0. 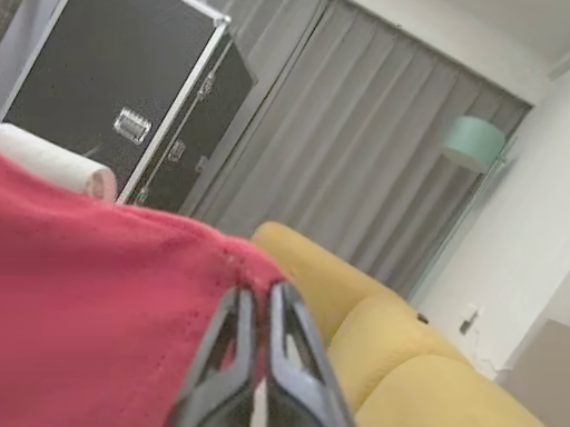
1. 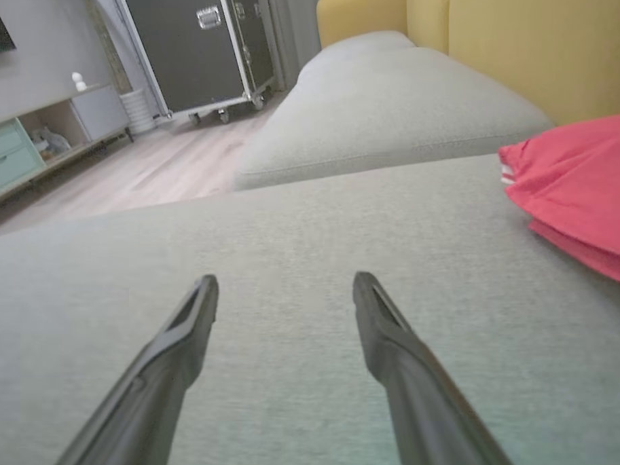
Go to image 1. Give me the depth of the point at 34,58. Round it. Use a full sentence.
Measured from the camera, the point at 34,58 is 8 feet away.
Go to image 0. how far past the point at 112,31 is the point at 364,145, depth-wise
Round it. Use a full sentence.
Seen from the camera, the point at 364,145 lies further off than the point at 112,31 by about 3 feet.
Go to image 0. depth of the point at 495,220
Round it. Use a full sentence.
Along the camera's viewing axis, the point at 495,220 is 8 feet out.
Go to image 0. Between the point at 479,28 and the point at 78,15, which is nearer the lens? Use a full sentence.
Out of the point at 78,15 and the point at 479,28, closest to the camera is the point at 78,15.
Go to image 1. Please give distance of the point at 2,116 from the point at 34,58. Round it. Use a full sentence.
From the point at 2,116 to the point at 34,58 it is 2 feet.
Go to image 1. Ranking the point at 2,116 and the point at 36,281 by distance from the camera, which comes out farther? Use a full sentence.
Looking at the point at 2,116 and the point at 36,281, the one further back is the point at 2,116.
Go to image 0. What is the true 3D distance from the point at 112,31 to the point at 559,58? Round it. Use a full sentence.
The vector from the point at 112,31 to the point at 559,58 has a length of 8 feet.
